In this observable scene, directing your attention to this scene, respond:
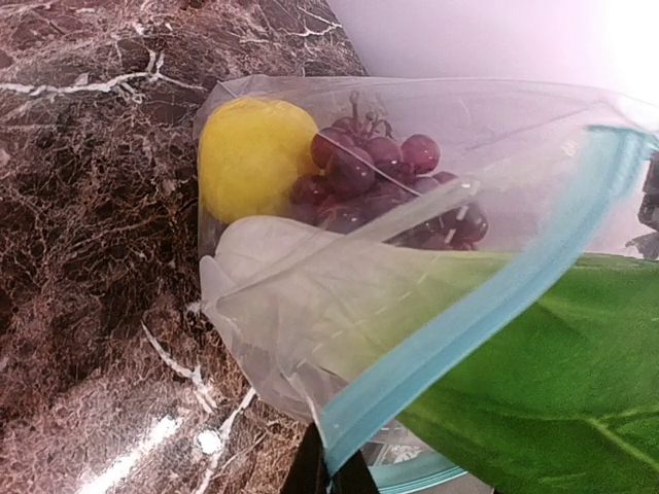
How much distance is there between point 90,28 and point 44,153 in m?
0.108

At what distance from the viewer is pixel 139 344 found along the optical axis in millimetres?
175

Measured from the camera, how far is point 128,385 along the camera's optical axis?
0.162 metres

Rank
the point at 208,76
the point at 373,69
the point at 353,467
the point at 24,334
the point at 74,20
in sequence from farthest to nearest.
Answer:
the point at 373,69 → the point at 208,76 → the point at 74,20 → the point at 24,334 → the point at 353,467

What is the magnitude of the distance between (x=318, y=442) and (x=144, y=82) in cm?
24.7

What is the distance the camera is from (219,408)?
7.93 inches

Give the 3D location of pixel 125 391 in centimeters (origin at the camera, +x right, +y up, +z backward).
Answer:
(-10.6, -7.7, -16.0)

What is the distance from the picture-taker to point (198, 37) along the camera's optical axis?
0.260 meters

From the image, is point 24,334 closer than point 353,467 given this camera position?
No

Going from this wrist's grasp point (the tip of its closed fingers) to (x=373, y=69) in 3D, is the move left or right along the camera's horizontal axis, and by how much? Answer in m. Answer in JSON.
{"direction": "right", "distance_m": 0.092}

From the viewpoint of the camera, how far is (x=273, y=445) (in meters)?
0.222

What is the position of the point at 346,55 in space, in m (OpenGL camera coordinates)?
(0.039, 0.293, -0.481)

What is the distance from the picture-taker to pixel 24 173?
0.140 meters

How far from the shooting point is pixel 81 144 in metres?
0.170

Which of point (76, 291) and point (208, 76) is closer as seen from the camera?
point (76, 291)

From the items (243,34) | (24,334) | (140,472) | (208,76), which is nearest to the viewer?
(24,334)

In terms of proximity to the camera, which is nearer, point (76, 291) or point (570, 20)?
point (76, 291)

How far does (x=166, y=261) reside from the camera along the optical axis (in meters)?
0.201

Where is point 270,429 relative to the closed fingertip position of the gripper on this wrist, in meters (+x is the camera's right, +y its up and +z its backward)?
(-0.038, -0.073, -0.132)

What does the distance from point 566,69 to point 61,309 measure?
67.4 centimetres

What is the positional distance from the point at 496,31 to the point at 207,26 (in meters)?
0.454

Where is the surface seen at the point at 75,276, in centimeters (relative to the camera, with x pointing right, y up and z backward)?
(-13.0, -1.5, -15.6)

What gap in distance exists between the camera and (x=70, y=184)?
0.162 m

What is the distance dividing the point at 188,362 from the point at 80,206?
11.2cm

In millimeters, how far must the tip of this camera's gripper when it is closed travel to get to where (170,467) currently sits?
135

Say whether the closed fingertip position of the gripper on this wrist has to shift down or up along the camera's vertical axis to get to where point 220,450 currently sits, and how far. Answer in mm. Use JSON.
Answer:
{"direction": "down", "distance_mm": 73}

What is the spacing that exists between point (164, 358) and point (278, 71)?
0.974 feet
